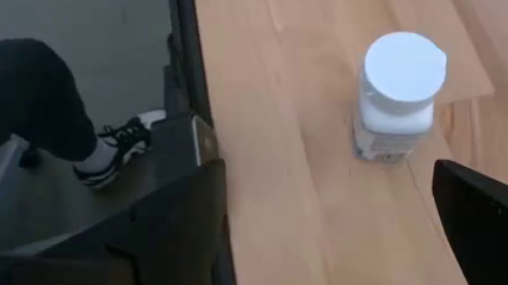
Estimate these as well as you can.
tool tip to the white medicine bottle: 0.09 meters
